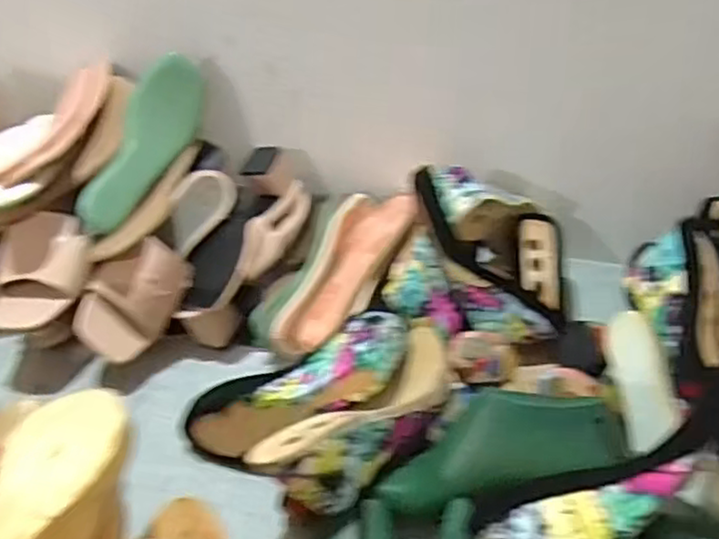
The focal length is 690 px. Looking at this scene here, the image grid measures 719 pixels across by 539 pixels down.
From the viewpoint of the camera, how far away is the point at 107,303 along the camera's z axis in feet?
2.418

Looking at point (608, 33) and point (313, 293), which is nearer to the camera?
point (313, 293)

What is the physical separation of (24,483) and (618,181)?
0.738 metres

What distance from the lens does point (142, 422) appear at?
714 millimetres

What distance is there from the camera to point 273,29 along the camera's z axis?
2.701ft

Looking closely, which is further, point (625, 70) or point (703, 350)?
point (625, 70)

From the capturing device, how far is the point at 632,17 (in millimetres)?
838

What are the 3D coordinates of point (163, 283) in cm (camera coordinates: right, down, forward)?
(-21.3, 1.5, 74.8)

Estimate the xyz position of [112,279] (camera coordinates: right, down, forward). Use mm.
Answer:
(-269, 11, 751)

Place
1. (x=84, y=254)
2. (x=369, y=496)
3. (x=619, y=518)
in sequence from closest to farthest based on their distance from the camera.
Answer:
(x=619, y=518) → (x=369, y=496) → (x=84, y=254)

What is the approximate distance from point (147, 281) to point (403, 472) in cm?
33.7

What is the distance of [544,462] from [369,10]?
0.547 m

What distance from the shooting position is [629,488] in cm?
50.3

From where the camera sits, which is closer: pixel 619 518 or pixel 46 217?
pixel 619 518

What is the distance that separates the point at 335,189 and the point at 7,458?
53.8cm

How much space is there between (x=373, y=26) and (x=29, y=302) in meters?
0.505

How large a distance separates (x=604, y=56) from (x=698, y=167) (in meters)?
0.175

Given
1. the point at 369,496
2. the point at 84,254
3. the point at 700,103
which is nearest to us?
the point at 369,496

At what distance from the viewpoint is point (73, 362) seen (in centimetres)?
81.2

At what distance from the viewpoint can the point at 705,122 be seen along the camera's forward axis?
835 millimetres

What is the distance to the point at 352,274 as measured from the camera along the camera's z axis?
0.775 m

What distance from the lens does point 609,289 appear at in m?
0.854

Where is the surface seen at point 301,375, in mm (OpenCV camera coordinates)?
(-55, 101, 657)
